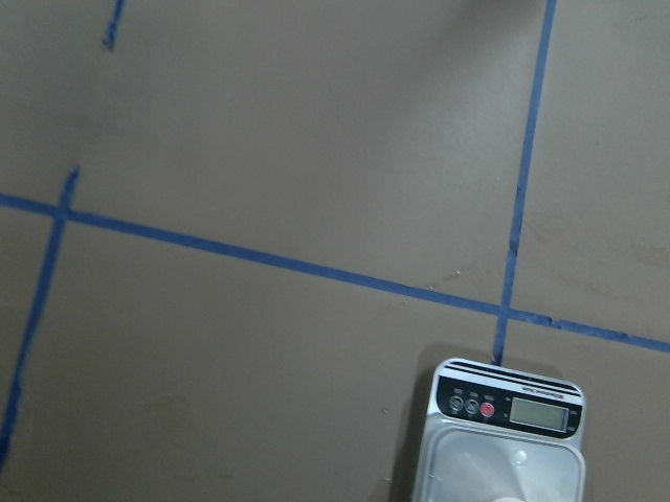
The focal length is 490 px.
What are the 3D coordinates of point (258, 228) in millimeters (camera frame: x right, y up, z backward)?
(-68, 22, -430)

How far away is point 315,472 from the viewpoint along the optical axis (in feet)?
1.378

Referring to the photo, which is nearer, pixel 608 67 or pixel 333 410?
pixel 333 410

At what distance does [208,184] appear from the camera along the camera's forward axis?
0.426 metres

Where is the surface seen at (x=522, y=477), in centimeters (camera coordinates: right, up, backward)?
(16.0, -19.2, -41.6)

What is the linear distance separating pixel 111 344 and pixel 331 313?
0.186 m

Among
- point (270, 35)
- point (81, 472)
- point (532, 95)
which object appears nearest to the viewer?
point (81, 472)

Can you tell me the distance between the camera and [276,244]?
43.2 cm

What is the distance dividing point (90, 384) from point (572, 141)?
496mm

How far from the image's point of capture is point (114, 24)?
42.4 centimetres

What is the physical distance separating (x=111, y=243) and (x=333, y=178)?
7.83 inches

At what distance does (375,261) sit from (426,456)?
0.562 feet

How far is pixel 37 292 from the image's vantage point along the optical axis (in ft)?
1.303

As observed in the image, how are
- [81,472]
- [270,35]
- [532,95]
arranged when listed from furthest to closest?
[532,95], [270,35], [81,472]

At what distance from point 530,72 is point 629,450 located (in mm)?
382

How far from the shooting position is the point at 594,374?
0.469 metres

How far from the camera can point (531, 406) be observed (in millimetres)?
437

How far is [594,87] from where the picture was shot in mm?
494

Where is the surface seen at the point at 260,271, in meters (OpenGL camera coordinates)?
(-0.066, -0.015, -0.427)

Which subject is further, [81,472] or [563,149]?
[563,149]

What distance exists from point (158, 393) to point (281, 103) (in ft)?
0.901

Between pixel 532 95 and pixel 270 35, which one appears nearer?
pixel 270 35

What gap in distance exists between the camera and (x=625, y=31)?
1.658 ft
